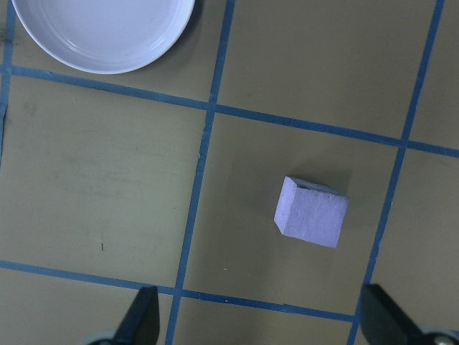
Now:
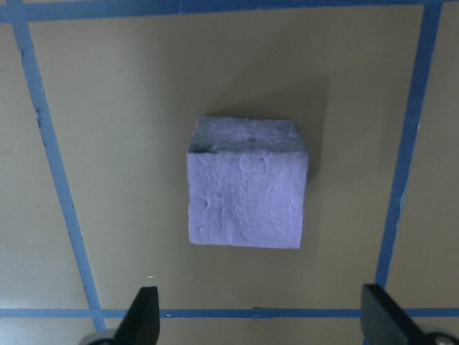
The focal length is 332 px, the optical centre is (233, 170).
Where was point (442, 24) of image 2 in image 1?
[405, 157]
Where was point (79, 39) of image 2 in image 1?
[238, 125]
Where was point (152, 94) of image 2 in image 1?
[264, 159]
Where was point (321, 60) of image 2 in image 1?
[350, 161]
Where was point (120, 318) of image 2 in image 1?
[192, 298]
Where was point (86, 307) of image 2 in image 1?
[172, 286]
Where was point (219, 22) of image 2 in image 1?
[307, 134]
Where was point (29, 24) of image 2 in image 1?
[215, 113]
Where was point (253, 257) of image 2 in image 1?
[292, 266]
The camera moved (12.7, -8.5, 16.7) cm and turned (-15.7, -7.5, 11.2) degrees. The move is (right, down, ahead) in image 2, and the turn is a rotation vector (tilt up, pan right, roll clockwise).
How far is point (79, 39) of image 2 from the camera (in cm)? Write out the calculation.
In image 1: (238, 125)
Lens distortion: small
With the camera's turn undone = (238, 125) rotated by (15.7, 7.5, -11.2) degrees = (265, 21)
Shift in x = 265 − 79 = 186 px
Pixels from centre = 265 − 233 = 32 px
Depth = (focal length × move right − pixels from centre × move ahead) ÷ shift = (332 × 12.7 − 32 × 16.7) ÷ 186 = (4216.4 − 534.4) ÷ 186 = 3682 ÷ 186 = 19.8 cm
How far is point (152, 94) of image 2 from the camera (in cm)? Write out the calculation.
In image 1: (264, 159)
Lens distortion: small
With the camera's turn undone = (264, 159) rotated by (15.7, 7.5, -11.2) degrees = (299, 53)
Shift in x = 299 − 152 = 147 px
Pixels from centre = 299 − 233 = 66 px
Depth = (focal length × move right − pixels from centre × move ahead) ÷ shift = (332 × 12.7 − 66 × 16.7) ÷ 147 = (4216.4 − 1102.2) ÷ 147 = 3114.2 ÷ 147 = 21.2 cm
